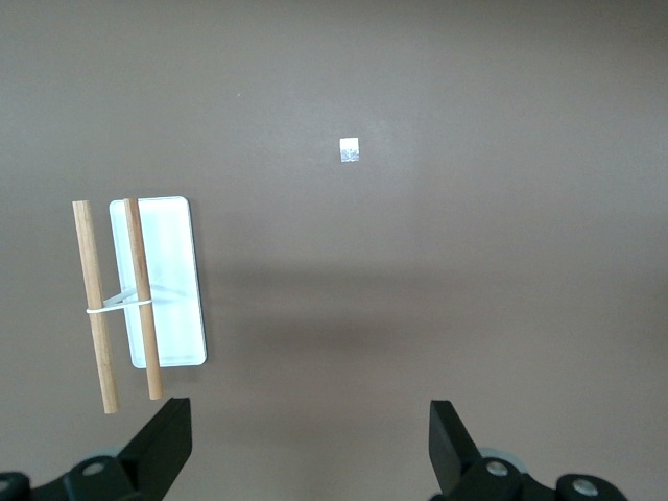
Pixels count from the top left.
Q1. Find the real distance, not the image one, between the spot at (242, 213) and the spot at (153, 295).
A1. roughly 17.3 centimetres

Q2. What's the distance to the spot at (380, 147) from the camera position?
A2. About 54.5 centimetres from the camera.

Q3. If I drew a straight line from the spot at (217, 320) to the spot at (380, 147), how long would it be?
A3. Close to 33.4 centimetres.

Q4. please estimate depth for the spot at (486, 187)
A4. The camera is 55.4 centimetres from the spot at (486, 187).

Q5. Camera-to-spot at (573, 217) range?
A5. About 56.1 centimetres from the camera.

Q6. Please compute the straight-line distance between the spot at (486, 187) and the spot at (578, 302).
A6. Looks like 21.7 centimetres.

